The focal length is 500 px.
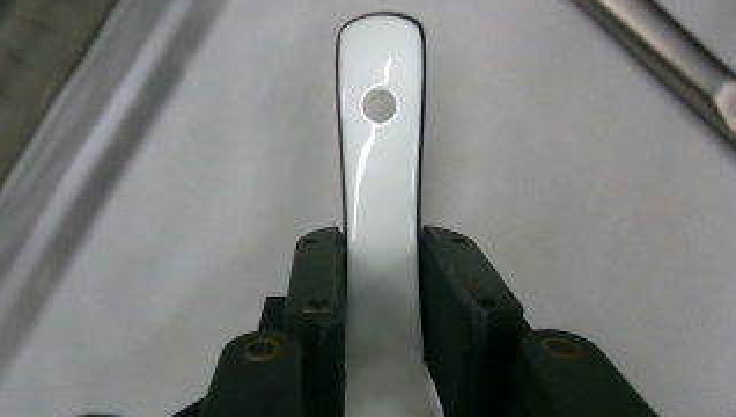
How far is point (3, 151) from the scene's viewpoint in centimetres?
11.5

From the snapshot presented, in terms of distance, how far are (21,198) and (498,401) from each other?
0.12m

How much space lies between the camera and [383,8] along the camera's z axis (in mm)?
136

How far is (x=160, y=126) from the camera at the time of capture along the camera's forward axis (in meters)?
0.13

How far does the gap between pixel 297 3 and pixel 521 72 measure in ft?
0.20

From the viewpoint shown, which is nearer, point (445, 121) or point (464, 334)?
point (464, 334)

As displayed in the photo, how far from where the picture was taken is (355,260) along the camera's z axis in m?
0.08

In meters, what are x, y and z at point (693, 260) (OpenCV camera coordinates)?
(0.080, 0.013, 0.127)

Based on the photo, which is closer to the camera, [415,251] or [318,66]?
[415,251]

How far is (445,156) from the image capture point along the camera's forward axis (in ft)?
0.42

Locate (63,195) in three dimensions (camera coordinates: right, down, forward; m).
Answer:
(-0.077, -0.003, 0.122)

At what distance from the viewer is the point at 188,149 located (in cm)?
12.6

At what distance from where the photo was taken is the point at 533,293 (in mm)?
124

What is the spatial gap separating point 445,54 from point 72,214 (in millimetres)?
103

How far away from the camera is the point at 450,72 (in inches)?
5.25

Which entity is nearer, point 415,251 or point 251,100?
point 415,251
